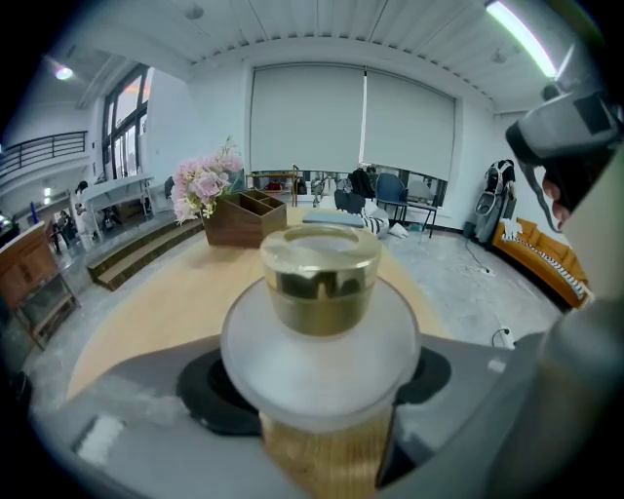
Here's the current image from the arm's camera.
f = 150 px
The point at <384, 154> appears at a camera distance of 72 inches.
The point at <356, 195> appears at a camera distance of 75 inches.
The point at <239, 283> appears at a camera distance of 8 inches.
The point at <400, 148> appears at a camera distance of 69 inches.
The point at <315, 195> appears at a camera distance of 77 inches.
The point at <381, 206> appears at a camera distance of 72 inches.
